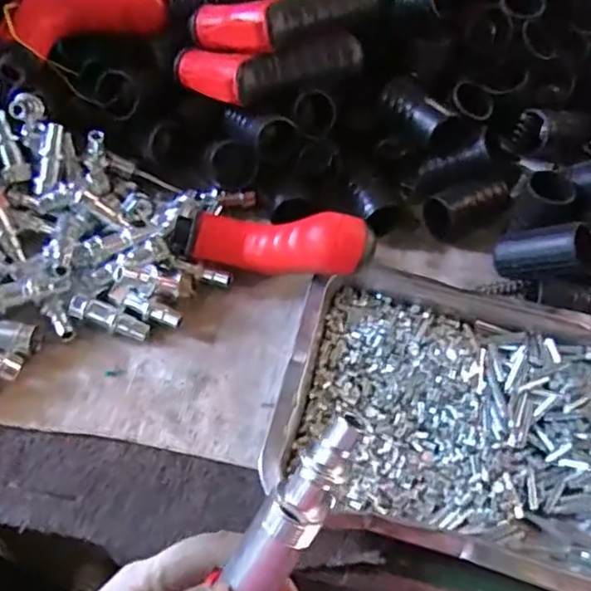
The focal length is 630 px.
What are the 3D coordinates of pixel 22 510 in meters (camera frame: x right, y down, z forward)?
(-0.155, 0.122, 0.357)

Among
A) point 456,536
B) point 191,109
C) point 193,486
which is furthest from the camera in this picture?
point 191,109

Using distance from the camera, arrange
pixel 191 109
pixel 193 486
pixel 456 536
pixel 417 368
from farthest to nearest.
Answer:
1. pixel 191 109
2. pixel 417 368
3. pixel 193 486
4. pixel 456 536

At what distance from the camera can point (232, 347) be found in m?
0.428

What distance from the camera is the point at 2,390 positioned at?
40.0 cm

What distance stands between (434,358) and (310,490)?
18.8 cm

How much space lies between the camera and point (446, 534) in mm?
331

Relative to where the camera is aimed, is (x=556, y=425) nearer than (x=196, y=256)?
Yes

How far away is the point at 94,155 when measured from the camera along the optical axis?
1.568 ft

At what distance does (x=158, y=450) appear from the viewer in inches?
14.90

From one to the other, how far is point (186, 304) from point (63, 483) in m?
0.142

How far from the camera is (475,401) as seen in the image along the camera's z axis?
0.394 meters

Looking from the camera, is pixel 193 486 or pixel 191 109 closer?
pixel 193 486

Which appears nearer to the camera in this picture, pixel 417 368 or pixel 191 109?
pixel 417 368

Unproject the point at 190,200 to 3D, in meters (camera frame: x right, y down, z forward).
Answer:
(-0.079, -0.072, 0.474)

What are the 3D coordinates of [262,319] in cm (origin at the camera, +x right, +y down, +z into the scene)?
(-2.3, 1.7, 44.2)

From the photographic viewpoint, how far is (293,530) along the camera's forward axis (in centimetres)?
24.9

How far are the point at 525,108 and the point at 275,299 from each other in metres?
0.253

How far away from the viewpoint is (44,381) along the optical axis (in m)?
0.397

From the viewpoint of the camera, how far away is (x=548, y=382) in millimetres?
402

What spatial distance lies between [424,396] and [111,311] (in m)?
0.210

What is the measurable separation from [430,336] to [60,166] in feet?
0.972

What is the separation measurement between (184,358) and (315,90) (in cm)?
22.1
